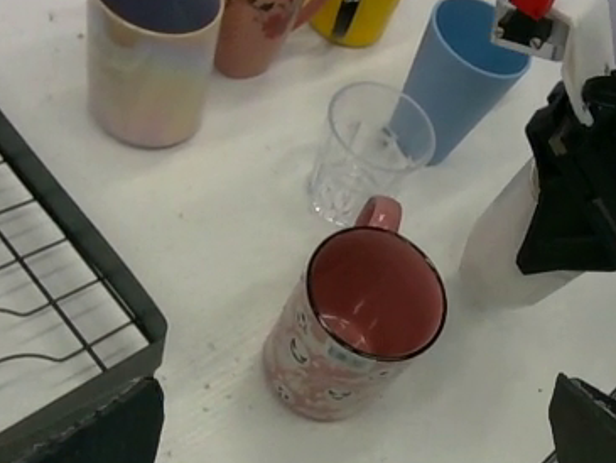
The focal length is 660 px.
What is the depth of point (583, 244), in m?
0.388
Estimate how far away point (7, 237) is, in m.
0.429
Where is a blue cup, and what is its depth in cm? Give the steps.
Location: (461, 75)
Edges: (419, 45), (489, 110)
Size in the image = √((489 − 419)² + (110 − 45)²) = 96 px
Physical size ≈ 7.4 cm
Depth = focal length × physical size ÷ size in the image = 660 × 7.4 ÷ 96 = 50.9 cm
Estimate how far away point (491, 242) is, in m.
0.456
